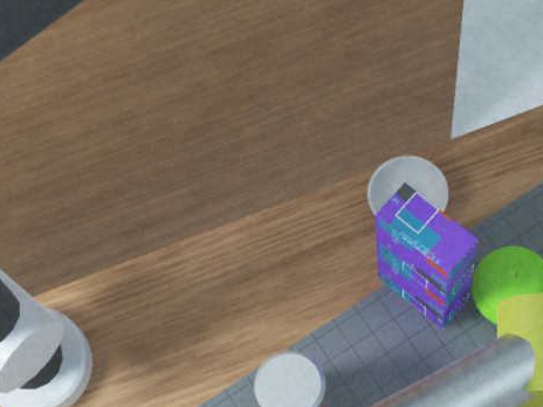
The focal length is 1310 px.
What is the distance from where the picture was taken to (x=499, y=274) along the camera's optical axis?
4.162ft

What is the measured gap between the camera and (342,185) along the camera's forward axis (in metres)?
1.40

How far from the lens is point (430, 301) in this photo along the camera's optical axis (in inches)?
50.20

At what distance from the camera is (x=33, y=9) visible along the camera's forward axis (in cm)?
86.9

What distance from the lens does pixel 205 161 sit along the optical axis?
6.360 ft

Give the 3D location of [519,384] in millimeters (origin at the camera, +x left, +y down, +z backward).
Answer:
(-181, 132, -946)

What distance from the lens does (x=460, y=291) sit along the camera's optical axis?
4.154 feet

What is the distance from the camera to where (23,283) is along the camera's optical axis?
83.13 inches

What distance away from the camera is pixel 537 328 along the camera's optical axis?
3.157 ft

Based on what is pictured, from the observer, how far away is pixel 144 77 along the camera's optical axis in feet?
5.41
